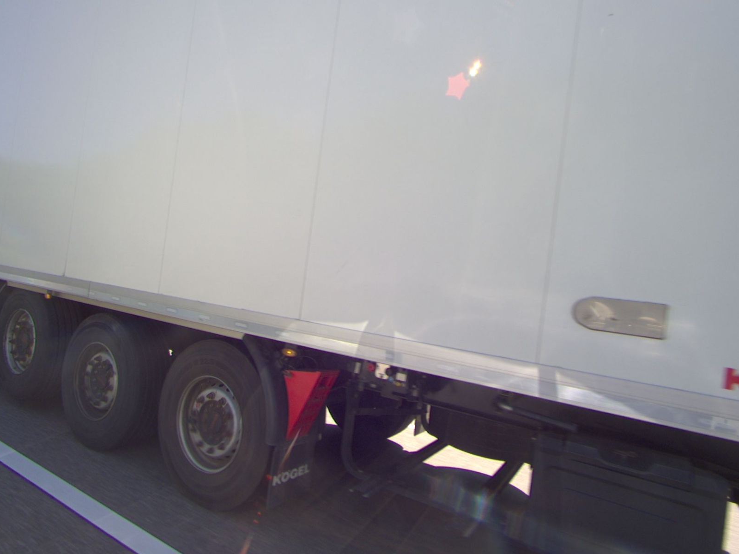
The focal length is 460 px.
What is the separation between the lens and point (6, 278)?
4171 millimetres

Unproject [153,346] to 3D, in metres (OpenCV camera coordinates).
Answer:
(-1.61, 0.50, 3.35)

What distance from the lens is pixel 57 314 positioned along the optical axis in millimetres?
3888

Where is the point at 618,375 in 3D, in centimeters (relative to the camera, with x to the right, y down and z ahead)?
(94, 36, 173)

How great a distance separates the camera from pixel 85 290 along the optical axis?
138 inches

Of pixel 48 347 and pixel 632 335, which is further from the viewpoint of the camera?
pixel 48 347

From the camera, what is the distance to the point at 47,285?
3772 mm

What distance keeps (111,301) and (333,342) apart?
1957 millimetres

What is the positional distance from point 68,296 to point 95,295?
1.30ft

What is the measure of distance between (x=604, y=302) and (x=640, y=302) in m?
0.12

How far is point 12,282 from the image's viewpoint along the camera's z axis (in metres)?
4.10

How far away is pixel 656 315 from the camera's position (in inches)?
67.1

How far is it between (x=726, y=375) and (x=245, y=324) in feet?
7.28

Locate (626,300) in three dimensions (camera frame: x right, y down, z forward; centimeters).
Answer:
(97, 9, 175)

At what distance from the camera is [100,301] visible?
11.0ft

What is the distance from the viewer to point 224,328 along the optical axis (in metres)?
2.71

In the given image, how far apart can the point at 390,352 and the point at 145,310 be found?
191 cm

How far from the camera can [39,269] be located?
12.3 feet

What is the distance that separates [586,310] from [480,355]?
1.50 feet
